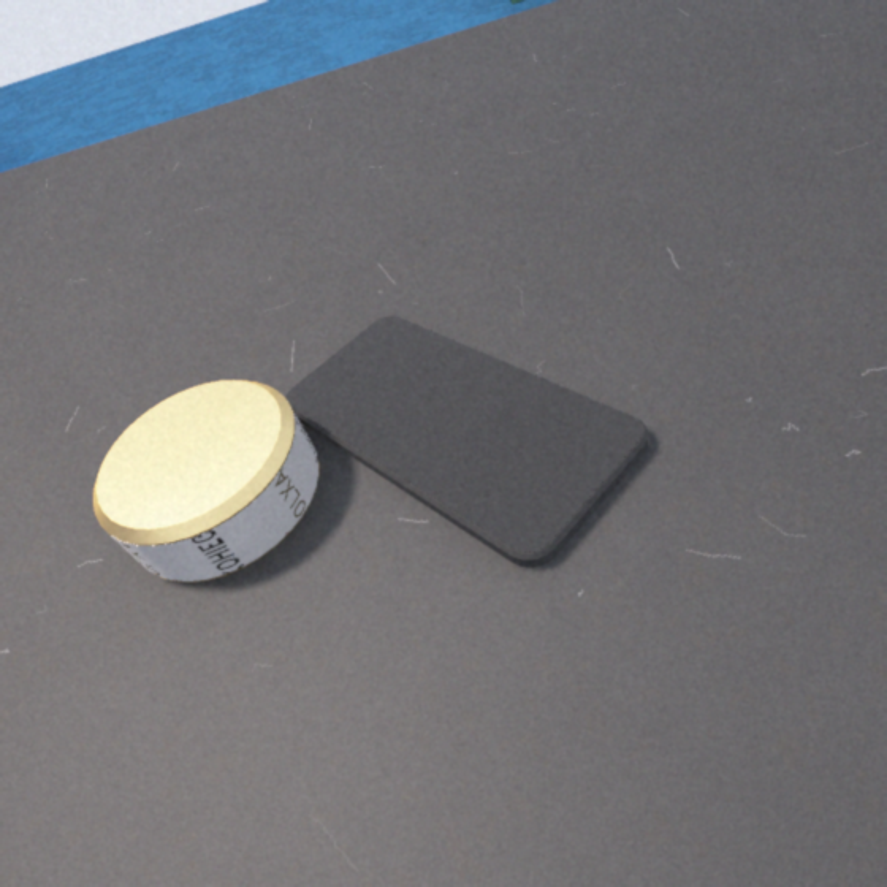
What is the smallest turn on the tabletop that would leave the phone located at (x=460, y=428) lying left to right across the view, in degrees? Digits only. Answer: 44
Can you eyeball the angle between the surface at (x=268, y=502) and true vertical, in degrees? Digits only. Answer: 0
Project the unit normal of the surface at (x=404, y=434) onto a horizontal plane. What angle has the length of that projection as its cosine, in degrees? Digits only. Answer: 90
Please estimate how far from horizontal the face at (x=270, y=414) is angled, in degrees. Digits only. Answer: 0
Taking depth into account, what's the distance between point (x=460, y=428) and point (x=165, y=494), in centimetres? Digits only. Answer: 11.6
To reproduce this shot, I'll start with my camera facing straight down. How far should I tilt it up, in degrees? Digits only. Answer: 44
